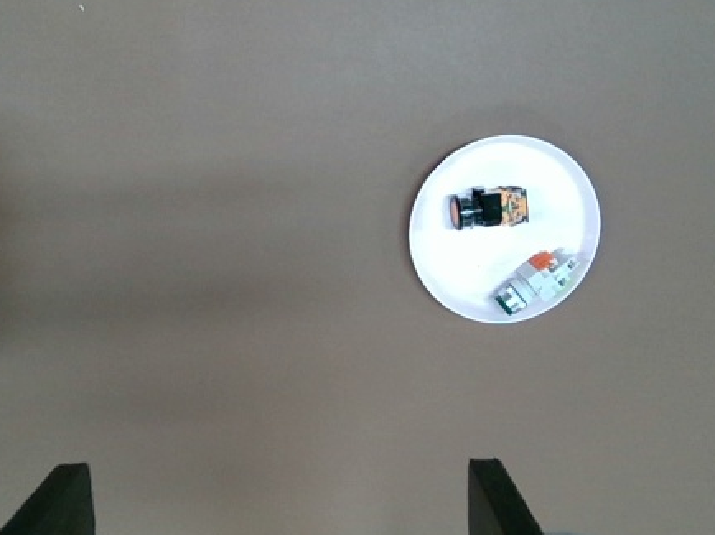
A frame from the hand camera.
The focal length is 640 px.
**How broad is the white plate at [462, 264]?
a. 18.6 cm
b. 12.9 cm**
a.

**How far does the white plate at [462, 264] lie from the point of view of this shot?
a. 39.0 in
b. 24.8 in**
b.

